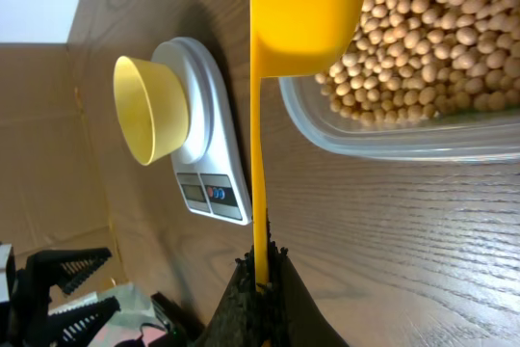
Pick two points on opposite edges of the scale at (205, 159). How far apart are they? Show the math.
Actual span: about 21.4 cm
Edge pixels: (179, 38), (219, 218)
Span in pixels = sqrt((219 - 179)^2 + (218 - 38)^2) = 184 px
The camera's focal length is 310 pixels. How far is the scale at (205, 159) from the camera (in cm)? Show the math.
Depth = focal length * actual span / span in pixels = 310 * 21.4 / 184 = 36.1 cm
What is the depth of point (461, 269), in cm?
18.9
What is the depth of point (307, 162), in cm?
27.1
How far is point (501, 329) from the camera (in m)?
0.180
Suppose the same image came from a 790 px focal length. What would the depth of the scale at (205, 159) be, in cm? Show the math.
Depth = focal length * actual span / span in pixels = 790 * 21.4 / 184 = 91.9 cm
